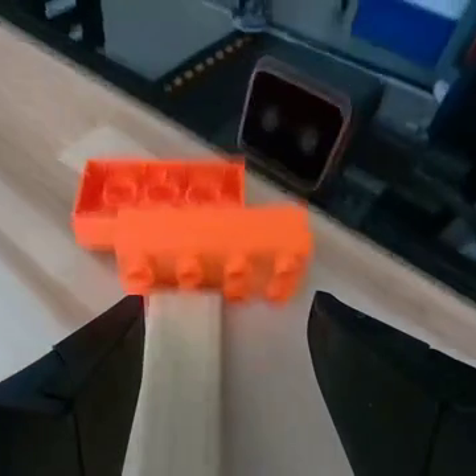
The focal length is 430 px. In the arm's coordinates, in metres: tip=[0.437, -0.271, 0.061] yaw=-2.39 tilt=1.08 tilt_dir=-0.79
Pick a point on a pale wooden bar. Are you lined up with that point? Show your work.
Pale wooden bar: at (180, 384)
Going straight down, the gripper lands at: (223, 387)
Offset right in the image ≈ -0.015 m
Offset up in the image ≈ 0.000 m
Image right, in the arm's axes = (cos(yaw), sin(yaw)) = (cos(-2.39), sin(-2.39)) = (-0.731, -0.683)
Image up, in the arm's axes = (-sin(yaw), cos(yaw)) = (0.683, -0.731)
Move = offset right * image right + offset up * image up = -0.015 * (-0.731, -0.683) + 0.000 * (0.683, -0.731) = (0.011, 0.010) m
New position = tip + move = (0.437, -0.271) + (0.011, 0.010) = (0.448, -0.261) m
Distance to move = sqrt(0.011^2 + 0.010^2) = 0.015 m
Lined up (within 0.02 m)? 0.015 < 0.02, so yes
